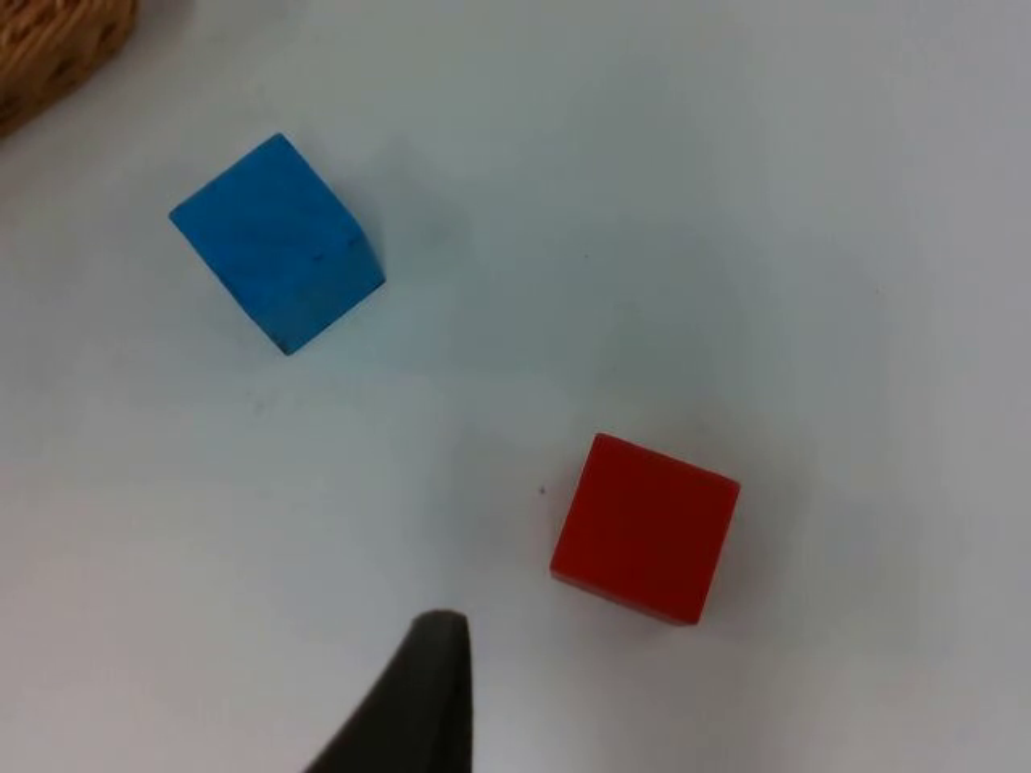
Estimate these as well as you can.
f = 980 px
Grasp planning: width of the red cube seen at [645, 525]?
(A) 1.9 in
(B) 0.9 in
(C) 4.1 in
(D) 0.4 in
(A)
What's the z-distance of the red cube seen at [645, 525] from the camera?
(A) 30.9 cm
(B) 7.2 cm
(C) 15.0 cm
(A)
